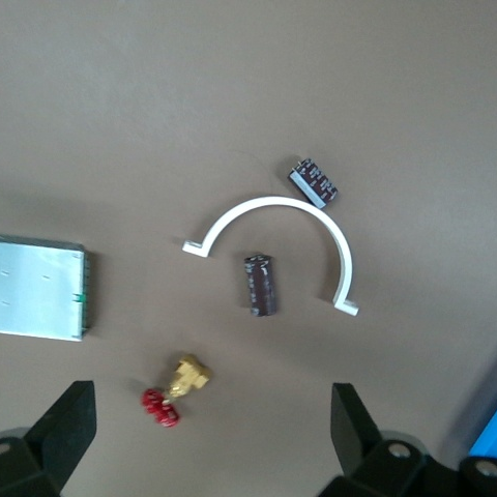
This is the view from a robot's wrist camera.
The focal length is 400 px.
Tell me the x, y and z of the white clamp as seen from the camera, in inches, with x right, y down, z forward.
(-1.6, -0.2, 16.3)
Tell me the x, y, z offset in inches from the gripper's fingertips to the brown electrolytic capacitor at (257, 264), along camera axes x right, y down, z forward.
(1.2, -2.0, 10.2)
